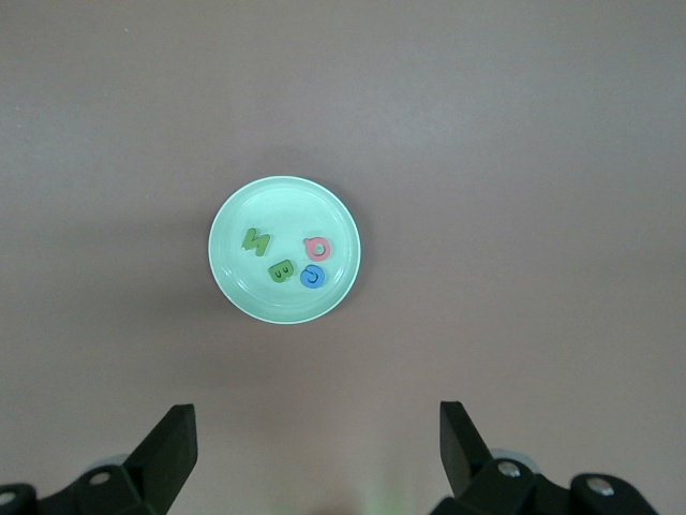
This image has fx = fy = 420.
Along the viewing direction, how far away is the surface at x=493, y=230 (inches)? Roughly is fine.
22
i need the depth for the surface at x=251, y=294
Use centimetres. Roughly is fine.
57
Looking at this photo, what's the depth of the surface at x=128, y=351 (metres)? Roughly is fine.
0.59
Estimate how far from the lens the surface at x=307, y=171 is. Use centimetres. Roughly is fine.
54
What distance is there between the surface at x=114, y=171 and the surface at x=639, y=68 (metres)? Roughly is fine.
0.69
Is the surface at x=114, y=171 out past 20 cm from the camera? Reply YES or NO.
YES
